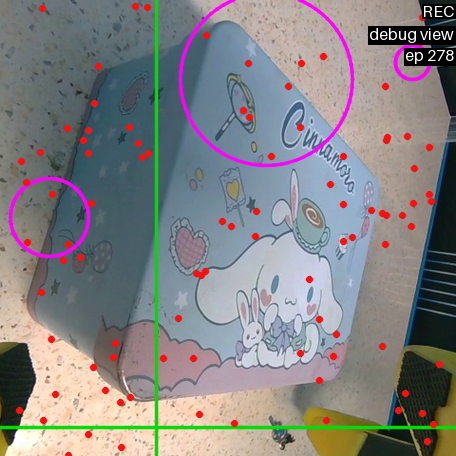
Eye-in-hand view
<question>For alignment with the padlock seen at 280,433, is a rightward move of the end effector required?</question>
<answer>yes</answer>
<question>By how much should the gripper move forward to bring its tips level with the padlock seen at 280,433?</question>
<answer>14.7 cm</answer>
